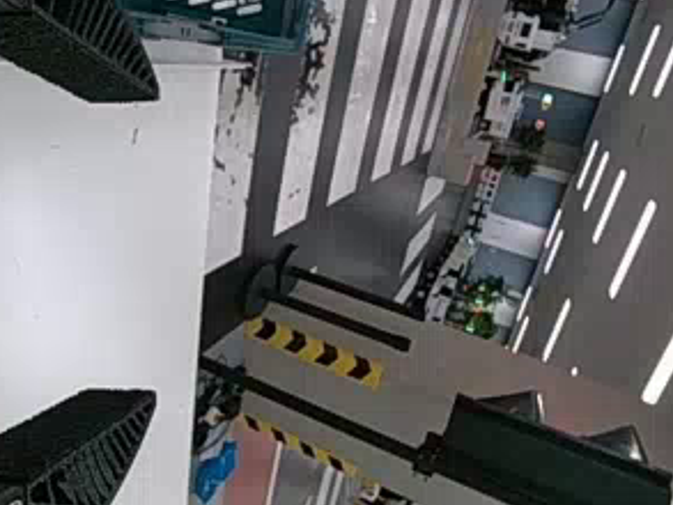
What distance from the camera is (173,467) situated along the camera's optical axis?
2.737 feet

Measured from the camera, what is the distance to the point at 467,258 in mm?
12385

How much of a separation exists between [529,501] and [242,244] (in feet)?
5.315

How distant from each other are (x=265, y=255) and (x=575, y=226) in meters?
9.260

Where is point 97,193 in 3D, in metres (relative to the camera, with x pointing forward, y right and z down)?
(0.492, -0.235, -0.058)

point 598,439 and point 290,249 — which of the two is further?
point 290,249

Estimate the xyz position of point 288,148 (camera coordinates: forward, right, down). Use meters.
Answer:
(2.570, -0.247, -0.541)

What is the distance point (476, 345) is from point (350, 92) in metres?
1.764

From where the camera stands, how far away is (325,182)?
10.546 ft

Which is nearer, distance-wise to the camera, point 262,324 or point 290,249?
point 262,324

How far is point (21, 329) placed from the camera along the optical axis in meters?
0.459

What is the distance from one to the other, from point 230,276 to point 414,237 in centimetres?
512.6

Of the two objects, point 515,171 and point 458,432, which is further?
point 515,171

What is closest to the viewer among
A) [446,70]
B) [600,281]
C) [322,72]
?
[322,72]

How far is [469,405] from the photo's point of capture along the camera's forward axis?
1.742 metres

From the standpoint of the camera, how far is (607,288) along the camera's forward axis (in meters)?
6.373

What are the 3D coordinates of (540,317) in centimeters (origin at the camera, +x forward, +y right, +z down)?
(1023.0, 423.0, 135.2)

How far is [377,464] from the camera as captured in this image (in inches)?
106.58

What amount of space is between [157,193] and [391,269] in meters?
5.872

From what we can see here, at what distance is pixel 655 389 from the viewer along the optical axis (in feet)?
12.673

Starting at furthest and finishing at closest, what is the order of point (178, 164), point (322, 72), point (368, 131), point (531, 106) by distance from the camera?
point (531, 106)
point (368, 131)
point (322, 72)
point (178, 164)

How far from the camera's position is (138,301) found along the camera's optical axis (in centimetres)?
60.8

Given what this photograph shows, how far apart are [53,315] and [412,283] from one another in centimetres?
823.0
